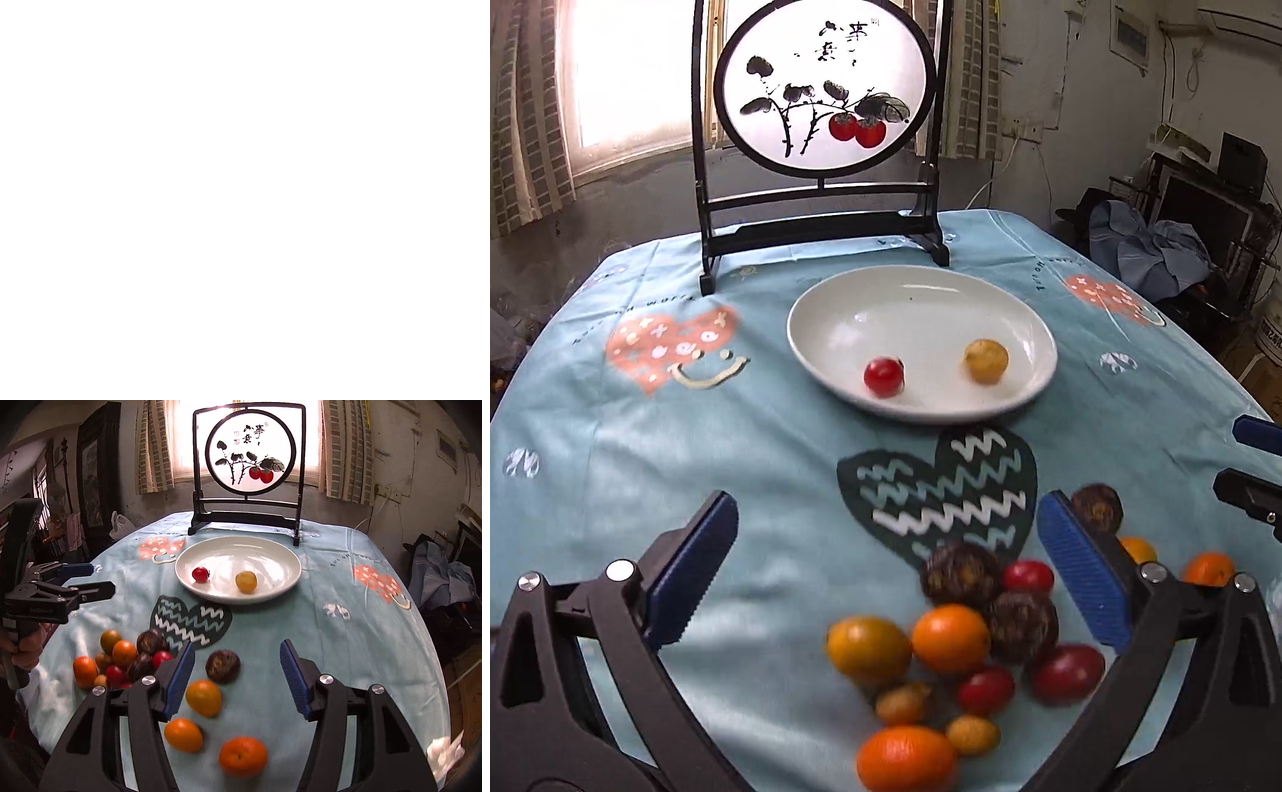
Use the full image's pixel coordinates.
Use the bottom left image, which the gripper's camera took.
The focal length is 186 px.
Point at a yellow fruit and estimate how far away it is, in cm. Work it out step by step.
Pixel: (246, 582)
Endpoints: (235, 582), (257, 582)
Span in the image = 257 - 235 = 22 px
Actual span: about 3.6 cm
Depth = focal length * actual span / span in the image = 186 * 3.6 / 22 = 30.4 cm
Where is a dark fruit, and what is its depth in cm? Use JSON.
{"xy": [222, 666], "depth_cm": 20.4}
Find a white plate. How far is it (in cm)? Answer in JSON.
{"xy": [271, 560], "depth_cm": 42.3}
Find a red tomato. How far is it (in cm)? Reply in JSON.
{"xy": [200, 575], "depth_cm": 34.2}
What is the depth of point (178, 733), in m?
0.13
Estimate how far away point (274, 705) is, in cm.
18.1
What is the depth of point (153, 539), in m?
0.53
